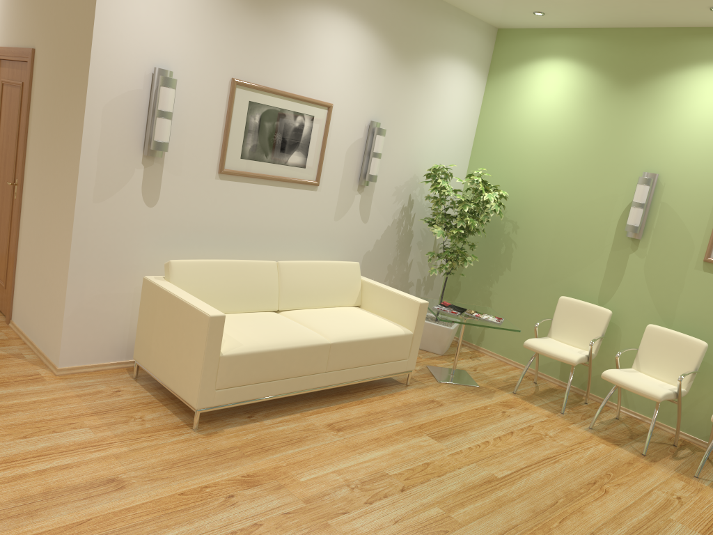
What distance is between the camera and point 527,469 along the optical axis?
4.10 m

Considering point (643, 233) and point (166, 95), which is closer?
point (166, 95)

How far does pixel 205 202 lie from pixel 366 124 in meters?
1.73

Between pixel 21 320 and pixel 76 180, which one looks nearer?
pixel 76 180

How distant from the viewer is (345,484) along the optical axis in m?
3.49

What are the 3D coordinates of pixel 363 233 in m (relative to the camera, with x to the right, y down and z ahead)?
(0.07, -0.32, 5.88)

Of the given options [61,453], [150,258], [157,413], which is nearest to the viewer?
[61,453]

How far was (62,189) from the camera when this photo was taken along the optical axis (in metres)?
4.12

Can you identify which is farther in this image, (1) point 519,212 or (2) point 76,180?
(1) point 519,212

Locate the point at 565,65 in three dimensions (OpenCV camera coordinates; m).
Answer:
(2.02, -1.95, 5.95)

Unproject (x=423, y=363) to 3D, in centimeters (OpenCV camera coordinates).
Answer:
(64, 91, 588)

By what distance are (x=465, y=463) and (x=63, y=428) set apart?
8.06 ft

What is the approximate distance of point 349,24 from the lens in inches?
201

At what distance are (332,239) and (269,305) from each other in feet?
3.66

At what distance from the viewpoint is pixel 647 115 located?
17.8 feet

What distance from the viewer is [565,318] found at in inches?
225

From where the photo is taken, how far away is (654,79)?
5.37 m

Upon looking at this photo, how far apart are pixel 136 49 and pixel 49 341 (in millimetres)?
2066

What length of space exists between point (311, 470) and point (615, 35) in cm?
466

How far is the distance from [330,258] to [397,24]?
217 centimetres

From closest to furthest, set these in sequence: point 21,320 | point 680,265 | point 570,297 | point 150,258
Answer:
point 150,258, point 21,320, point 680,265, point 570,297

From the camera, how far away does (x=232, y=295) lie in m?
4.49

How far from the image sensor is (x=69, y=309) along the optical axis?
4.11 meters
